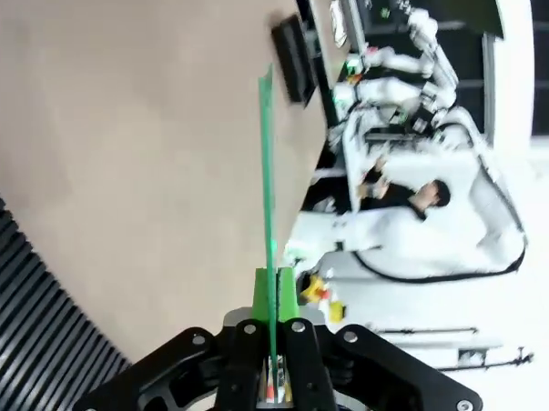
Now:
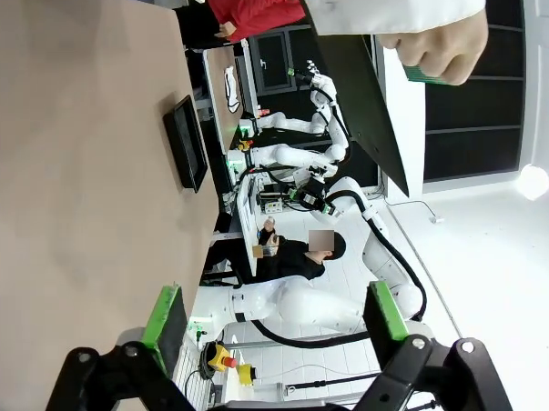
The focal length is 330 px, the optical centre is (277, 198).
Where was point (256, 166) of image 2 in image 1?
[364, 102]
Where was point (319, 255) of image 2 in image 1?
[423, 202]
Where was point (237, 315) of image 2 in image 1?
[336, 243]
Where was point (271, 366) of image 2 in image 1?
[362, 306]
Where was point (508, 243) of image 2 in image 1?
out of view
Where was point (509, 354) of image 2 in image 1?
out of view
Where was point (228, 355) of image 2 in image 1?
[322, 288]
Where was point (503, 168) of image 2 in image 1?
out of view
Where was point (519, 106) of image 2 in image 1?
out of view
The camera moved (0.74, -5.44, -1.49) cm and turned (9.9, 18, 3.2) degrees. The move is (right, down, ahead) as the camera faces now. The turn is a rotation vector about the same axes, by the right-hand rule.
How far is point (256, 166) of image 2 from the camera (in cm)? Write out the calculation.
Match in image 1: (364, 102)
Lens distortion: too large to triangulate
Estimated depth ≈ 205.8 cm
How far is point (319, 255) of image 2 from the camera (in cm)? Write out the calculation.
Match in image 1: (423, 202)
Lens distortion: too large to triangulate
Estimated depth ≈ 258.8 cm
